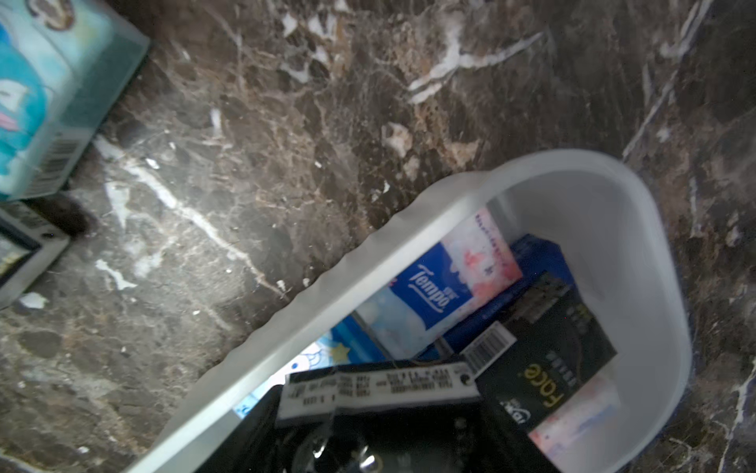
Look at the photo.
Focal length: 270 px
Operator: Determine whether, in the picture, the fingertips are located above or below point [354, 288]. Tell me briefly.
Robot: In the picture, the fingertips are below point [354, 288].
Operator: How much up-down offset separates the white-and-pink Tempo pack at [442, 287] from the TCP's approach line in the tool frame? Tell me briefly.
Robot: Should be 1.9 centimeters up.
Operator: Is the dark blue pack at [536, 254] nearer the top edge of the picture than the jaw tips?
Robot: Yes.
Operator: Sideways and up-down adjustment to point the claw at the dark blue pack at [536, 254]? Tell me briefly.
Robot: 8.2 centimeters right and 2.2 centimeters up in the gripper frame.
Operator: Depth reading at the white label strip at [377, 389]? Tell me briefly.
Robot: Roughly 8.2 centimeters.
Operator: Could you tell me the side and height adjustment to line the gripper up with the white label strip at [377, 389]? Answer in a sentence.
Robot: Slide 0.0 centimeters right and 1.3 centimeters up.
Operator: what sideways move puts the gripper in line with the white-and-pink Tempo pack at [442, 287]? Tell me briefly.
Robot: Roughly 3.0 centimeters right.
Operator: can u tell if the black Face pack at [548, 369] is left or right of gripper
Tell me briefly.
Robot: Right!
